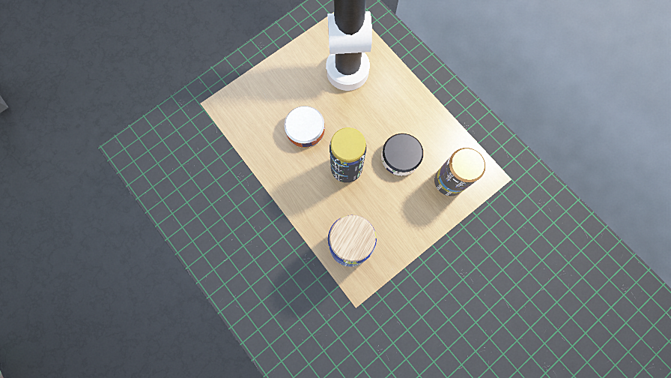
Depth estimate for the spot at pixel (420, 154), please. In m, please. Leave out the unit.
0.799
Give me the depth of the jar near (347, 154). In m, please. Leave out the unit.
0.680
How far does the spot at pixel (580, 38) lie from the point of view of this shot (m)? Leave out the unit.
0.839
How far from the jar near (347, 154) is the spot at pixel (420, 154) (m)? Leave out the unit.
0.194
